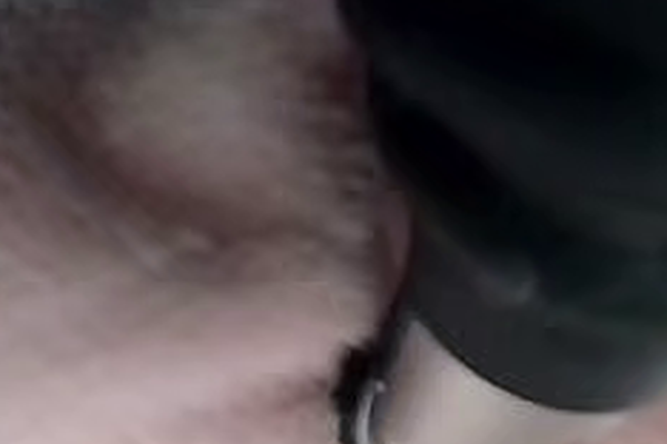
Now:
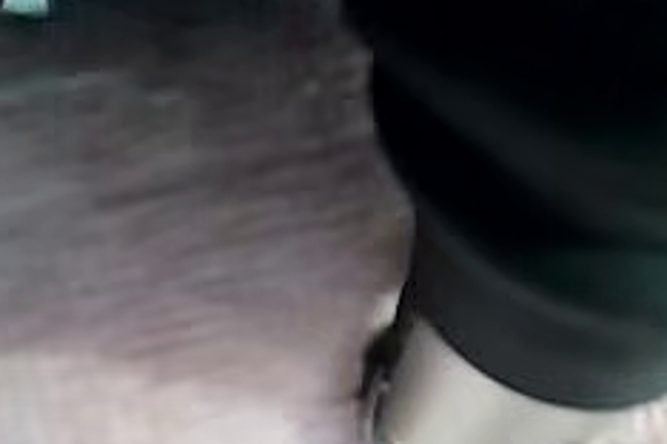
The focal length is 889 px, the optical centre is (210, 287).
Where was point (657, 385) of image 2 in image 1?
on the gripper
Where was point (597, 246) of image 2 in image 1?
on the gripper
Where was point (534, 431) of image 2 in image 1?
on the gripper
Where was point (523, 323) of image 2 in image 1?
on the gripper
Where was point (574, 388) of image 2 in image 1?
on the gripper
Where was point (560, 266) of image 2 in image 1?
on the gripper
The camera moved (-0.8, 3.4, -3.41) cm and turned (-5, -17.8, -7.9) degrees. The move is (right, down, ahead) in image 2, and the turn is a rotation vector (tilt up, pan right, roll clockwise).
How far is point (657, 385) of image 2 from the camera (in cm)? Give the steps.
In image 1: it moves with the camera, so can't triangulate
Depth ≈ 8.4 cm
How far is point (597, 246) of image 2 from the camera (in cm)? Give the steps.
In image 1: it moves with the camera, so can't triangulate
Depth ≈ 6.8 cm
